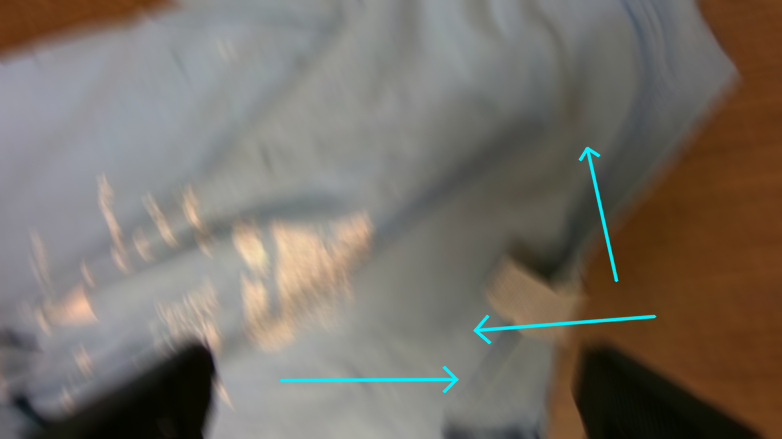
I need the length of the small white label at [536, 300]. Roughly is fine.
42 millimetres
